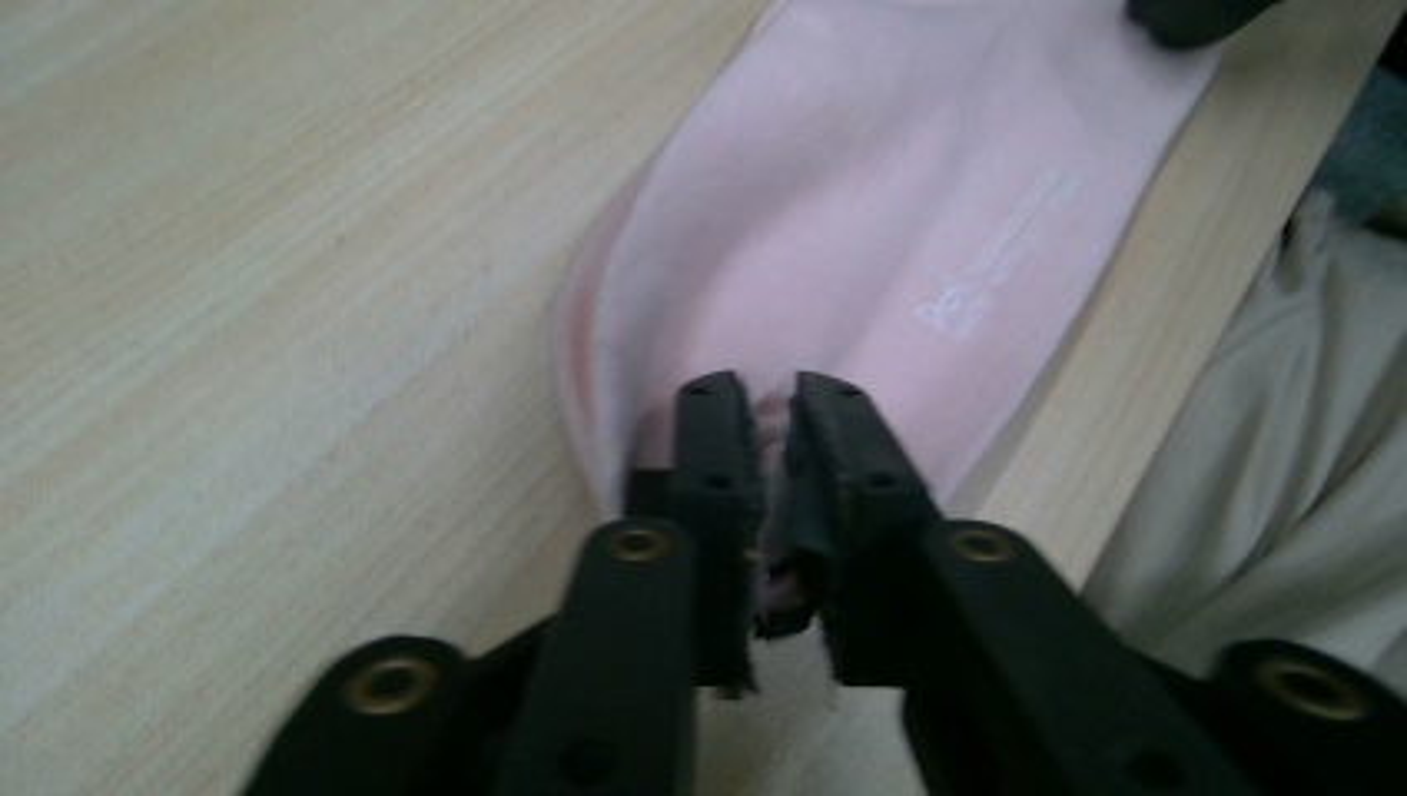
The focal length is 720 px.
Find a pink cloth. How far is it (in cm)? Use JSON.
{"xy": [861, 230], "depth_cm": 12.3}
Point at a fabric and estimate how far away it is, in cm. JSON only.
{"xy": [1259, 548], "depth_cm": 20.7}
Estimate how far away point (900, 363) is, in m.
0.117
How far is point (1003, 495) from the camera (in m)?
0.121
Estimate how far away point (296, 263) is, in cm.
12.0
